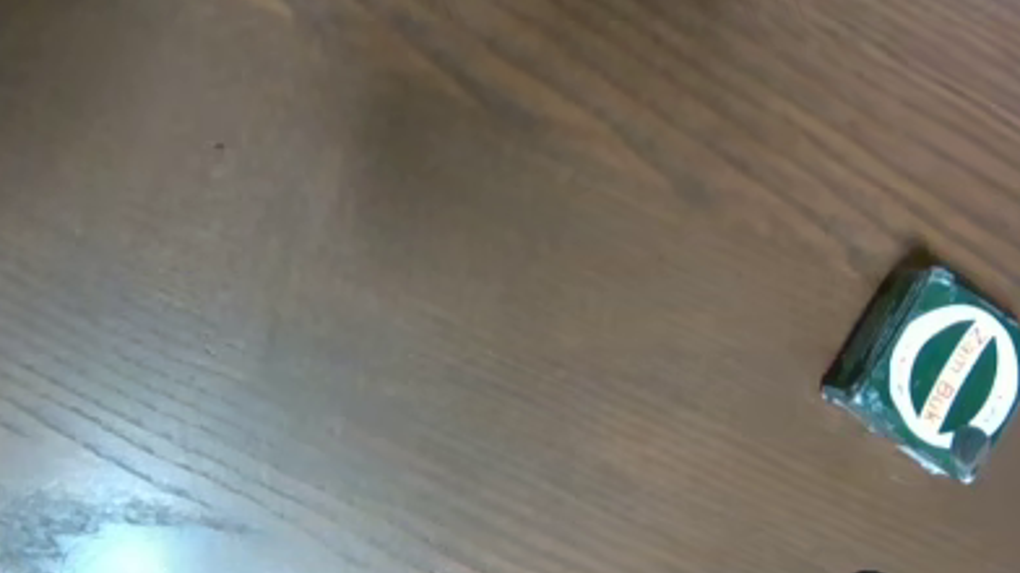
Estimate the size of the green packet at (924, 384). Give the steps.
Physical size ≈ 6.8 cm
Edges: (888, 439), (985, 294)
Apparent size = √((985 − 888)² + (439 − 294)²) = 174 px
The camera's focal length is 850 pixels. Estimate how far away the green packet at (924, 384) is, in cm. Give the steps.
Distance from the camera = focal length × physical size / apparent size = 850 × 6.8 / 174 = 33.2 cm
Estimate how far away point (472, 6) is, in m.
0.324
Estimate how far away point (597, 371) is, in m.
0.336
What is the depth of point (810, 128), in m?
0.343
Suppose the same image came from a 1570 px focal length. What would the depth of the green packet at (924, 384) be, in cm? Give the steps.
Distance from the camera = focal length × physical size / apparent size = 1570 × 6.8 / 174 = 61.4 cm
